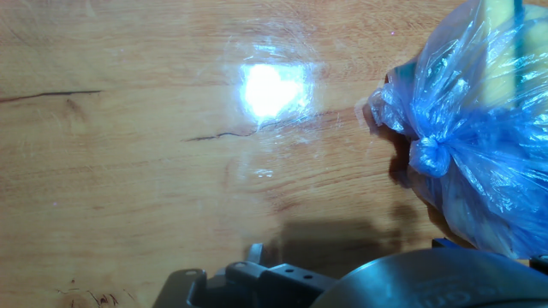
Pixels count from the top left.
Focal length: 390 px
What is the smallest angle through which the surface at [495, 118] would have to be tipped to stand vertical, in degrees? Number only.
49
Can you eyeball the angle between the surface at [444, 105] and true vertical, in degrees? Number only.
39
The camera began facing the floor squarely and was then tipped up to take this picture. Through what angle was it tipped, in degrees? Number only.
1
